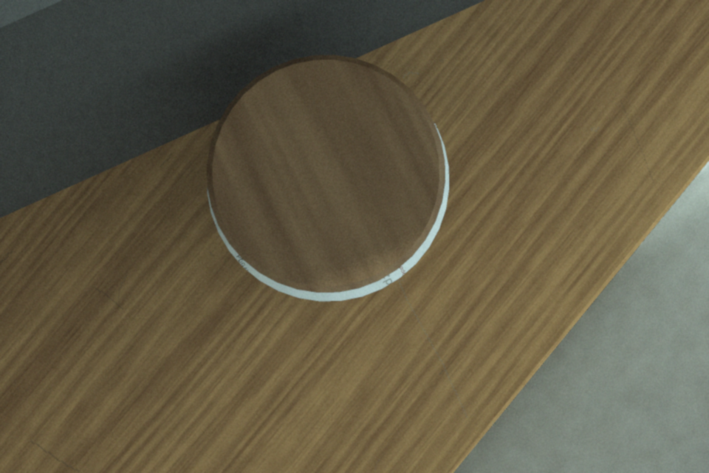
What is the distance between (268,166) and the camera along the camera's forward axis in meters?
0.25

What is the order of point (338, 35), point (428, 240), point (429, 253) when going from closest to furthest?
point (428, 240) → point (338, 35) → point (429, 253)

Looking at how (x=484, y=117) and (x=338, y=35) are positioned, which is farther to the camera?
(x=484, y=117)

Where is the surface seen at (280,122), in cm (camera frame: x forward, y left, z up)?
(25.2, 2.2, 3.4)

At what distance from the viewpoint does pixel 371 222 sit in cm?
25.0

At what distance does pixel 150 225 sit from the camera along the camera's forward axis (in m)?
0.36

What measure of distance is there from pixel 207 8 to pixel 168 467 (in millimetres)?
205

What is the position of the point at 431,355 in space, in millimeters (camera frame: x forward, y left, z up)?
(357, -33, -50)

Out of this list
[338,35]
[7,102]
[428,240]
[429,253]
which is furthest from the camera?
[429,253]

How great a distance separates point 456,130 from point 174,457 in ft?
0.60

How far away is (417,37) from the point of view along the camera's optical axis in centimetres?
36.3

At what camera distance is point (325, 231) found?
9.85 inches

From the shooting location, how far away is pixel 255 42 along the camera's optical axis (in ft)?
0.92

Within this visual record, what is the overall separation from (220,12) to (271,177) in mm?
49

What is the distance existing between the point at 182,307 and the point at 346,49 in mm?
128

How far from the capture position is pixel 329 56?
0.25m

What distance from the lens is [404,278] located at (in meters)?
0.36

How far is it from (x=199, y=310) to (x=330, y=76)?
0.474 ft

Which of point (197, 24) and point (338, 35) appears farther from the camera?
point (338, 35)

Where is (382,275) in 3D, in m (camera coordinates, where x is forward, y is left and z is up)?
(0.251, -0.008, -0.012)

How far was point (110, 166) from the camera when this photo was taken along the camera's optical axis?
0.36 meters

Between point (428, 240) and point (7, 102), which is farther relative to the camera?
point (428, 240)

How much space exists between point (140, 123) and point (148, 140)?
1.18 inches
